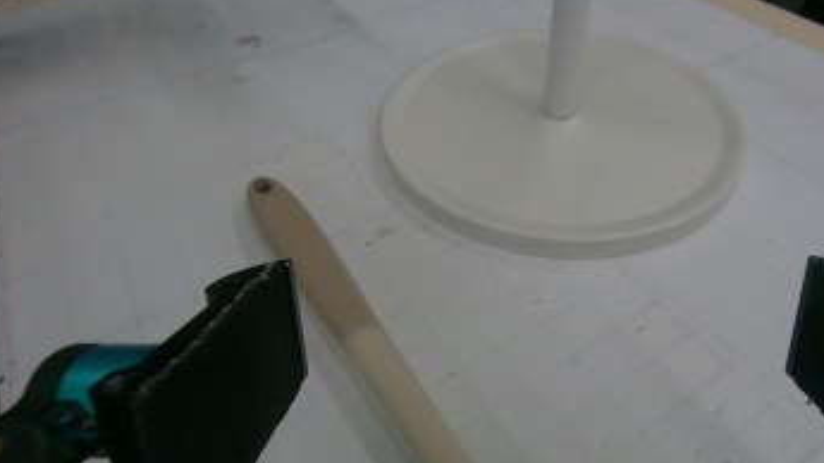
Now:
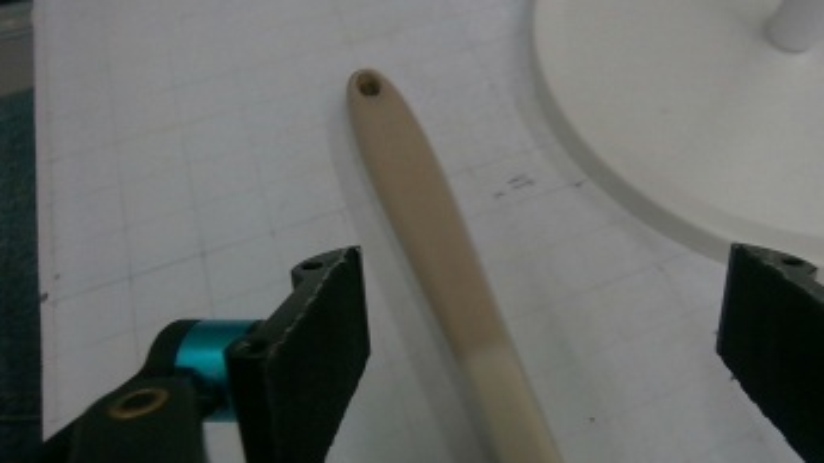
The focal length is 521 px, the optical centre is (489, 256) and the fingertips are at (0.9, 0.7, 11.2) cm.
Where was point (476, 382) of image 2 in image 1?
[357, 354]
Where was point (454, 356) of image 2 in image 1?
[340, 342]
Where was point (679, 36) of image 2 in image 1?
[484, 122]
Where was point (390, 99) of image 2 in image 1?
[279, 193]
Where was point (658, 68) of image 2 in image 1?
[472, 143]
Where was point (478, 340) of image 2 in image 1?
[355, 325]
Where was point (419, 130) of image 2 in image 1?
[302, 208]
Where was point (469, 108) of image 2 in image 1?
[342, 193]
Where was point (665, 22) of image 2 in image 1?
[473, 115]
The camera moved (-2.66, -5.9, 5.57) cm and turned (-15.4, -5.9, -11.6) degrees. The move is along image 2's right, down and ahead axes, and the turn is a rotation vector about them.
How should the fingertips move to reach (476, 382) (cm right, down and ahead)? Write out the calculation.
Same point in image 1: (357, 354)
Lens distortion: small
Corrected for the turn = (357, 354) rotated by (15.4, 5.9, 11.6) degrees = (411, 191)
Shift in y = 191 - 382 = -191 px
Pixels from centre = 191 - 256 = -65 px
Depth = (focal length × move down - pixels from centre × move ahead) / shift = (521 × (-5.9) - (-65) × 5.57) / (-191) = (-3073.9 - (-362.05)) / (-191) = -2711.85 / (-191) = 14.2 cm
Right of the camera = (x - centre x) × depth / focal length = (476 - 489) × 14.2 / 521 = -0.4 cm
Down from the camera = (y - centre y) × depth / focal length = (382 - 256) × 14.2 / 521 = 3.4 cm
Offset = (right, down, depth) - fingertips = (-0.4, 3.4, 14.2) - (0.9, 0.7, 11.2) = (-1.3, 2.7, 3.0) cm
Between the fingers? no
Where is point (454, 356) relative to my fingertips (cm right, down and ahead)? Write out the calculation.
Same point in image 1: (340, 342)
Lens distortion: small
Corrected for the turn = (340, 342) rotated by (15.4, 5.9, 11.6) degrees = (397, 176)
Shift in y = 176 - 356 = -180 px
Pixels from centre = 176 - 256 = -80 px
Depth = (focal length × move down - pixels from centre × move ahead) / shift = (521 × (-5.9) - (-80) × 5.57) / (-180) = (-3073.9 - (-445.6)) / (-180) = -2628.3 / (-180) = 14.6 cm
Right of the camera = (x - centre x) × depth / focal length = (454 - 489) × 14.6 / 521 = -1.0 cm
Down from the camera = (y - centre y) × depth / focal length = (356 - 256) × 14.6 / 521 = 2.8 cm
Offset = (right, down, depth) - fingertips = (-1.0, 2.8, 14.6) - (0.9, 0.7, 11.2) = (-1.9, 2.1, 3.4) cm
Between the fingers? no
